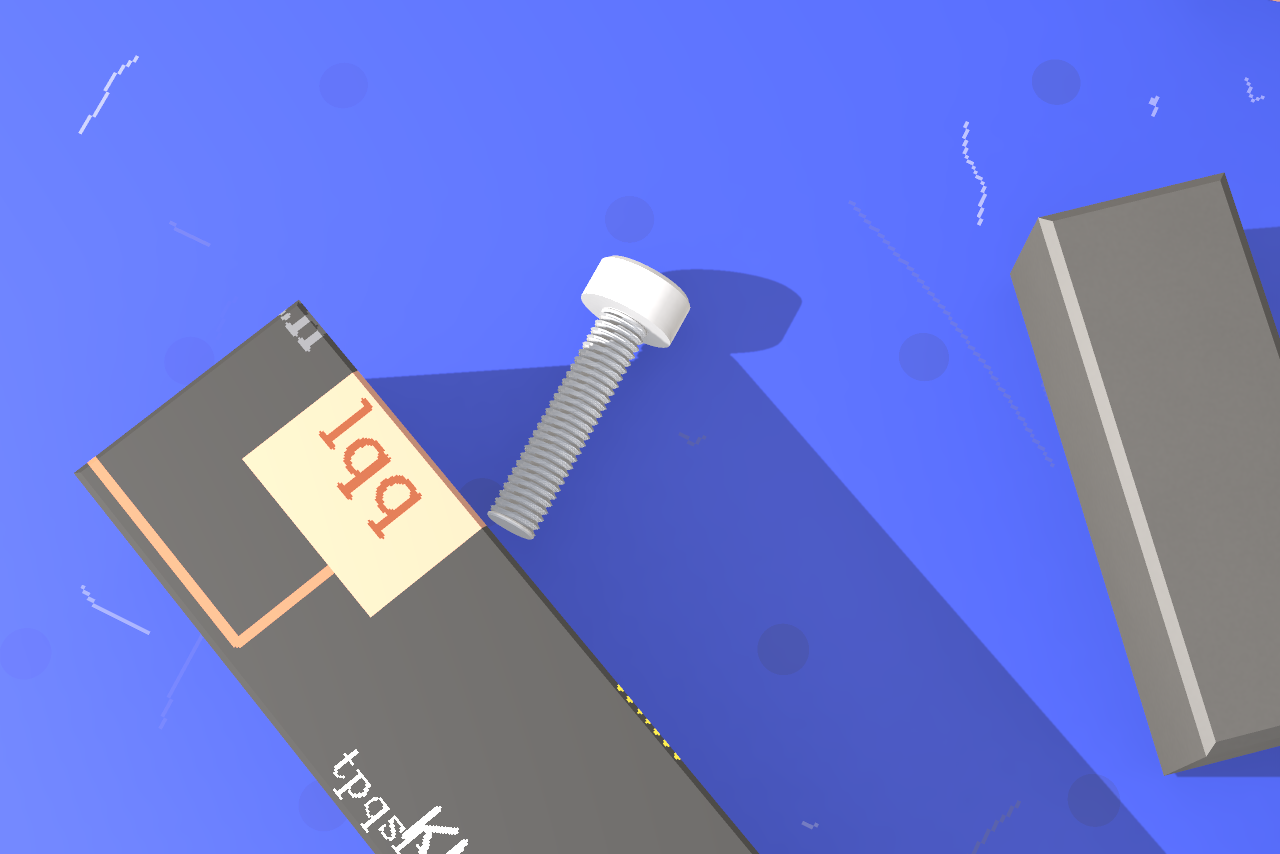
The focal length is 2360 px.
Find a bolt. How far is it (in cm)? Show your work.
Location: (620, 327)
Edge pixels: (506, 529), (653, 270)
Size in the image = √((653 - 506)² + (529 - 270)²) = 298 px
True size ≈ 4.4 cm
Depth = focal length × true size / size in the image = 2360 × 4.4 / 298 = 34.8 cm
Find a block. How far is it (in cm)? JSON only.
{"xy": [1171, 448], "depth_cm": 32.6}
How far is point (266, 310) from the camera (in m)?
0.360
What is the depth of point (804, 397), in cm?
35.7
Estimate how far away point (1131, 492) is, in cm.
32.5
